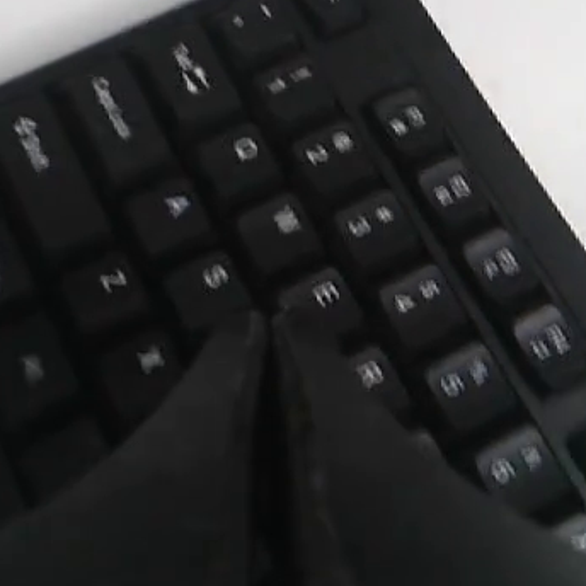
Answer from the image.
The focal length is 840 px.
Wrist camera up/down from the gripper axis toward the keyboard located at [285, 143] ... up
the keyboard camera depth ... 18.2cm
end effector lateral offset to the keyboard ... 0.6cm right
